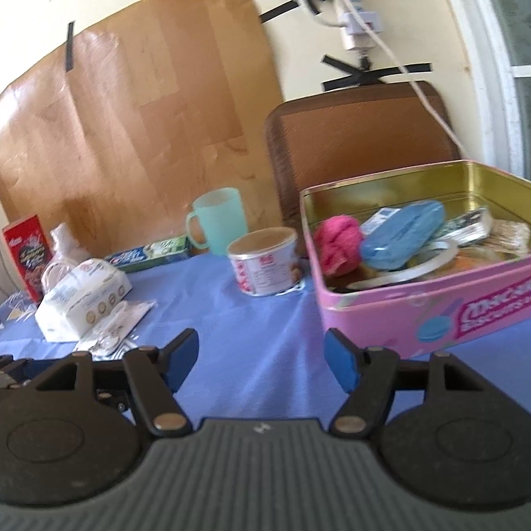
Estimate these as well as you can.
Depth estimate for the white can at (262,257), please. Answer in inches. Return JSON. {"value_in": 13.1}
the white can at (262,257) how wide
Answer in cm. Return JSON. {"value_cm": 7.3}
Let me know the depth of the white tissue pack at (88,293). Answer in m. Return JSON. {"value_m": 0.394}
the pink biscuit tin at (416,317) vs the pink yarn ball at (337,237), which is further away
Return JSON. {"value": "pink yarn ball"}
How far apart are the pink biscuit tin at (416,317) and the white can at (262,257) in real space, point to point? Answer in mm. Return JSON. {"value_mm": 185}
